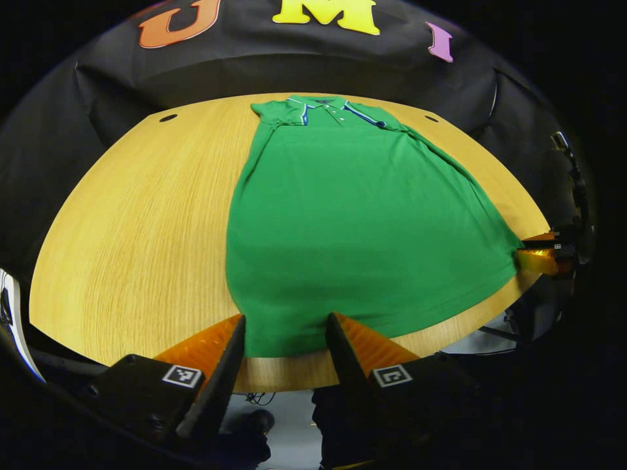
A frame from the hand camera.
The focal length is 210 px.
How far do you reckon the wooden table at (136,228) is from the green polo shirt at (358,215)?
Answer: 0.233 metres
Looking at this photo, would you say the green polo shirt at (358,215) is nearer to the camera than pixel (415,307)? Yes or no?
Answer: no
Distance from camera: which is greater, pixel (198,170) or the wooden table at (136,228)?
Answer: pixel (198,170)
Find the distance between pixel (220,213) and the camera.
Answer: 0.188 metres
